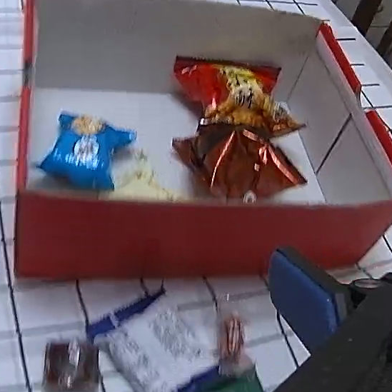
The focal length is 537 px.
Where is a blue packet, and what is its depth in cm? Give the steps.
Position in the image: (87, 149)
Edges: (55, 139), (113, 164)
Size in the image = √((113 - 55)² + (164 - 139)²) = 63 px
Real size ≈ 5.1 cm
Depth = focal length · real size / size in the image = 537 · 5.1 / 63 = 43.5 cm
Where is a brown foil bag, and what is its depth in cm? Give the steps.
Position in the image: (238, 163)
Edges: (208, 189), (266, 137)
Size in the image = √((266 - 208)² + (189 - 137)²) = 78 px
Real size ≈ 6.4 cm
Depth = focal length · real size / size in the image = 537 · 6.4 / 78 = 44.1 cm
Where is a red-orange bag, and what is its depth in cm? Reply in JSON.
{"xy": [230, 97], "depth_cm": 45.7}
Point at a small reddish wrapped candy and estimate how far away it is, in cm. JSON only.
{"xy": [232, 337], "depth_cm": 35.0}
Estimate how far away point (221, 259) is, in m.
0.37
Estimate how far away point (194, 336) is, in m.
0.35
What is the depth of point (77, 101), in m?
0.51
